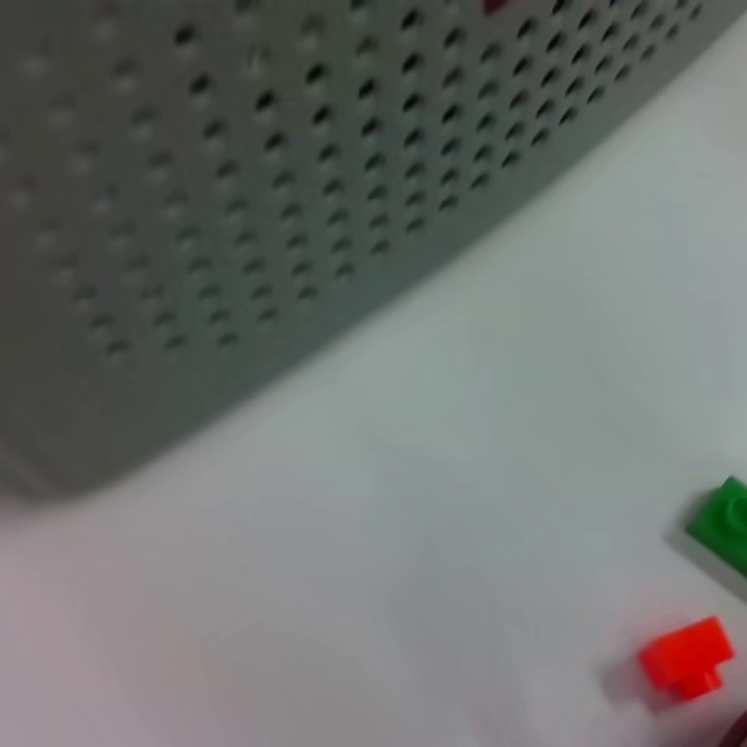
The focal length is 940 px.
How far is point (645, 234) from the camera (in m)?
0.28
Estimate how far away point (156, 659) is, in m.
0.22
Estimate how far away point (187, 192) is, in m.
0.16
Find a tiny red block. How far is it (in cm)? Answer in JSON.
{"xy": [685, 659], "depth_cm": 21.6}
